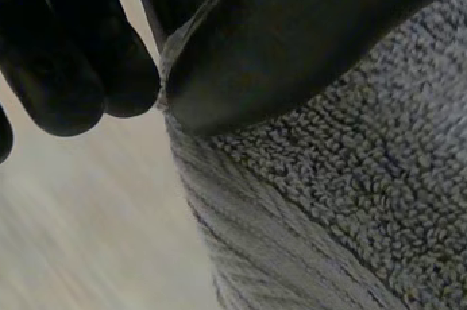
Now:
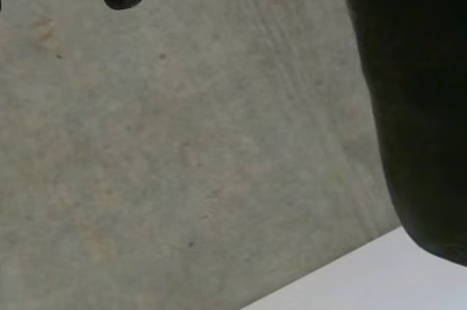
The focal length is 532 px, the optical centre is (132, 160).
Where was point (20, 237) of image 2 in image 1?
[137, 260]
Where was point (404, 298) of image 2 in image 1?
out of view
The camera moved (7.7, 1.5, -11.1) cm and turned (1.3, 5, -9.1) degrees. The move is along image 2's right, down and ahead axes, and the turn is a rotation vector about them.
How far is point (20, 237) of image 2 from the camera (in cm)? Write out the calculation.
Match in image 1: (137, 260)
Lens distortion: small
Without the rotation = (137, 260) rotated by (-1.3, -5, 9.1) degrees = (74, 269)
Shift in x = 74 - 20 = 54 px
Pixels from centre = 74 - 132 = -58 px
Depth = (focal length * move right - pixels from centre * move ahead) / shift = (532 * 7.7 - (-58) * (-11.1)) / 54 = (4096.4 - 643.8) / 54 = 3452.6 / 54 = 63.9 cm
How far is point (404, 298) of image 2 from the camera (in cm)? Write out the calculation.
Match in image 1: out of view, so can't triangulate
Depth by eye ≈ 48.7 cm
